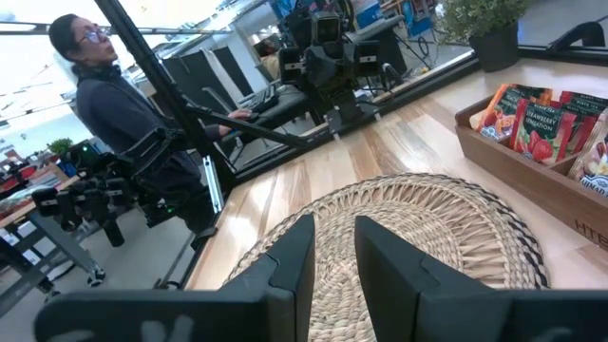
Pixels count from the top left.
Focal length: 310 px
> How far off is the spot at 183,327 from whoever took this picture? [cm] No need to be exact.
4
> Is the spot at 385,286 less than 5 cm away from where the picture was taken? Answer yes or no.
No.
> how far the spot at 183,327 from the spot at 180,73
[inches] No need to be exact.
156
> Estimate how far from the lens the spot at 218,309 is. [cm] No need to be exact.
4
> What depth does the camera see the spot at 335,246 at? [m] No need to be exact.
0.39
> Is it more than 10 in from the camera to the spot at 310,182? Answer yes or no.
Yes.
